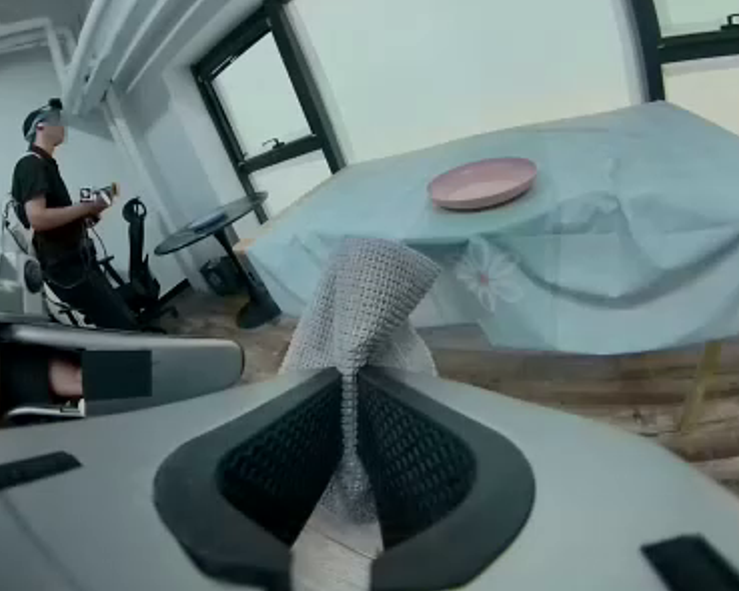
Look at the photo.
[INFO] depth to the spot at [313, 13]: 1159 millimeters
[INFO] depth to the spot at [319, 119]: 1533 millimeters
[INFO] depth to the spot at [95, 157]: 1894 millimeters
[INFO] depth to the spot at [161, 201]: 2256 millimeters
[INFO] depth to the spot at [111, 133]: 1942 millimeters
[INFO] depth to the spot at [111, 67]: 1292 millimeters
